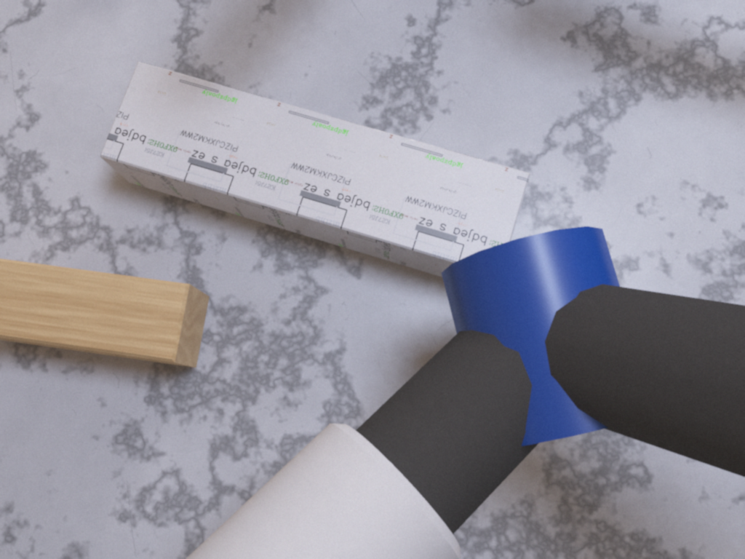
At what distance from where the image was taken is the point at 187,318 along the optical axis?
0.311 m

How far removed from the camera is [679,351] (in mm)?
184

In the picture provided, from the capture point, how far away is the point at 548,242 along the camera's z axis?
223 millimetres

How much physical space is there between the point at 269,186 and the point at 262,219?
1.25 inches

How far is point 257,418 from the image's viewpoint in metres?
0.330

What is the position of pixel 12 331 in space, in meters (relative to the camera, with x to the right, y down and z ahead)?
(-0.154, 0.022, 0.306)

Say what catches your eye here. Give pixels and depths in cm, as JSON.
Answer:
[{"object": "box", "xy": [311, 172], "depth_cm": 31.2}]

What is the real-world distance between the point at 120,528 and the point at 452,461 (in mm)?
188

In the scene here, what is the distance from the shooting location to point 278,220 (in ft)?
1.083

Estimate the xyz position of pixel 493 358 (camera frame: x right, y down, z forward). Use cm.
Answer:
(3.7, 2.4, 22.1)

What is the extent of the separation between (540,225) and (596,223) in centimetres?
2.6

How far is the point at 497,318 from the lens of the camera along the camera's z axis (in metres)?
0.224

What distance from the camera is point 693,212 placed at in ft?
1.119

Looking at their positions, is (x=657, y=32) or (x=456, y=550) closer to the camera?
(x=456, y=550)

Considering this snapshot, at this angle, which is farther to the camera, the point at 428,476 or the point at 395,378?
the point at 395,378

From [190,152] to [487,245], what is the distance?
136 millimetres

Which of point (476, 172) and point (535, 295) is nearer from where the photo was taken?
point (535, 295)

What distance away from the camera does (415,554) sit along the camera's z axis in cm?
19.7
